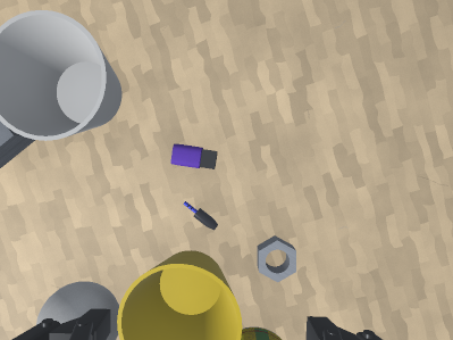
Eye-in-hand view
Relative to where the gripper currently aims, the plug at (193, 156) lies 2 centimeters to the left and 8 centimeters up.
In the tool frame, the cup at (48, 77)'s up/down displacement from the approach line is 14 centimeters up.
The distance between the lens and the plug at (202, 217) is 30 centimeters.
Judging by the wrist camera, the tool tip reaches alignment with the plug at (202, 217) by moving up.
